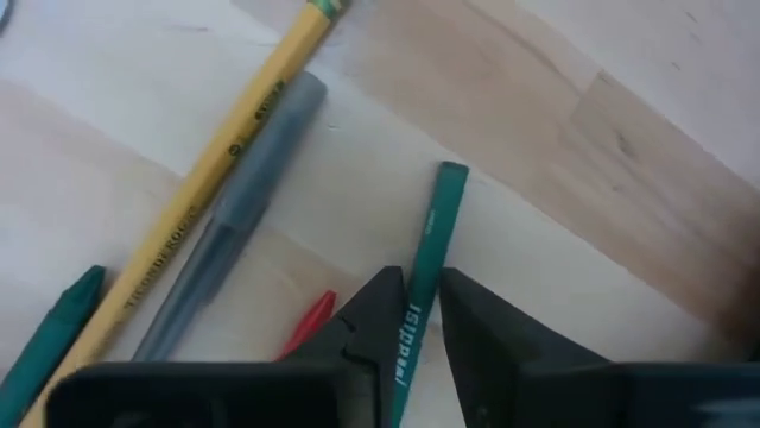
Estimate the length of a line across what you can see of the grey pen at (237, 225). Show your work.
Actual size ≈ 1.1 cm
Edge pixels: (212, 212), (252, 233)
Size in the image = sqrt((252 - 212)^2 + (233 - 212)^2) = 45 px
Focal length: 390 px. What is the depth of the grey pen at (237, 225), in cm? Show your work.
Distance = focal length * actual size / size in the image = 390 * 1.1 / 45 = 9.5 cm
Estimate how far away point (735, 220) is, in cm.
11.7
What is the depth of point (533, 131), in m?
0.103
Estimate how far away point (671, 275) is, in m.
0.116
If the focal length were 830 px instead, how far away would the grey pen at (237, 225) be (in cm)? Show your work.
Distance = focal length * actual size / size in the image = 830 * 1.1 / 45 = 20.3 cm
